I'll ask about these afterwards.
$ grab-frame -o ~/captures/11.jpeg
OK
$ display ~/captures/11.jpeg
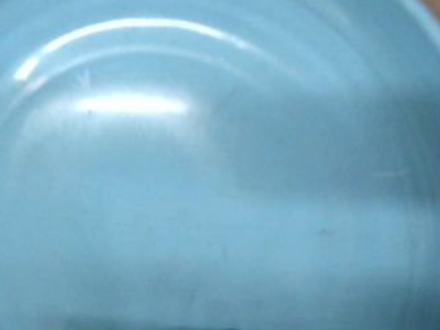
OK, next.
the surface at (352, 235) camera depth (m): 0.149
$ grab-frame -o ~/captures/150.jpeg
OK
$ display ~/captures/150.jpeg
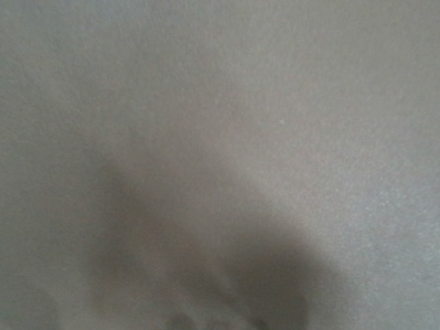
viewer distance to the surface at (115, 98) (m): 0.142
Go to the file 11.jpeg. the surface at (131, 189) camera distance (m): 0.159
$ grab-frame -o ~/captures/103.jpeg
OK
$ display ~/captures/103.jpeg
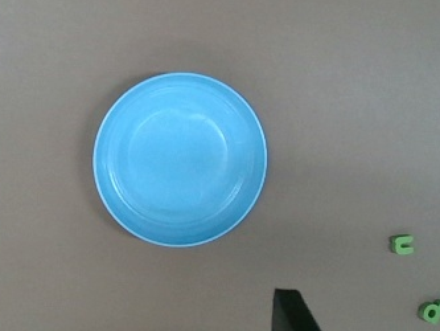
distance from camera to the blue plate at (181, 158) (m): 0.605
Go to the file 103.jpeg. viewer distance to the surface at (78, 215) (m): 0.591
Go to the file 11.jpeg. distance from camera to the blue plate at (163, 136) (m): 0.155
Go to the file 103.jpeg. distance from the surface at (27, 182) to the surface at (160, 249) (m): 0.177
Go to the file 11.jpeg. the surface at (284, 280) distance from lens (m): 0.155
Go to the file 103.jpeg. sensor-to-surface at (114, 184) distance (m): 0.585
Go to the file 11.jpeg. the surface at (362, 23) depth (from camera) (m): 0.128
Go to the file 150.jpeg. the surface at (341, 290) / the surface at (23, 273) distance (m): 0.114
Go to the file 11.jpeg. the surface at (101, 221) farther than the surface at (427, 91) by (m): 0.036
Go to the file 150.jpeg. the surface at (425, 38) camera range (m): 0.139
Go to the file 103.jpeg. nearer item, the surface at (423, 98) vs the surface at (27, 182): surface at (27, 182)
